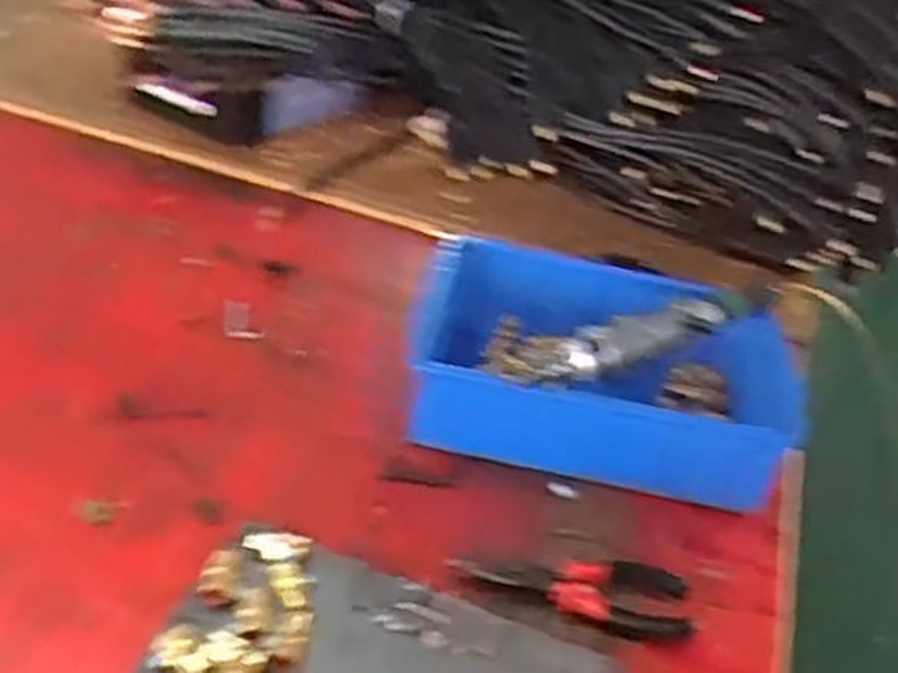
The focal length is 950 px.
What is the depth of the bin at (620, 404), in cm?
77.4
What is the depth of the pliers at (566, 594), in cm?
62.7
